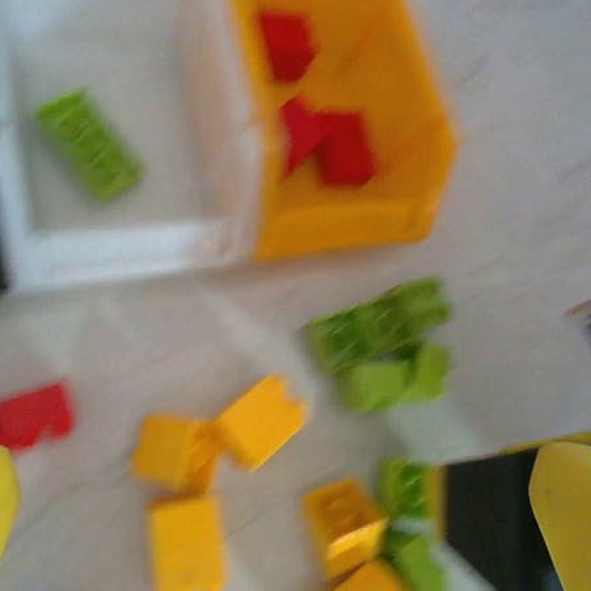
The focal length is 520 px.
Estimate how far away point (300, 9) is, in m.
0.341
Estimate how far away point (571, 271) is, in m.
0.405
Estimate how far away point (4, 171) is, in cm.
21.2
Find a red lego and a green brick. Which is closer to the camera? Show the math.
Red lego: at (286, 34), depth ≈ 33.5 cm
Green brick: at (71, 119), depth ≈ 29.4 cm
Depths: 29.4 < 33.5
Closer to the camera: green brick
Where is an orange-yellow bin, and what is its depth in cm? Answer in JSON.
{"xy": [371, 67], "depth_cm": 34.6}
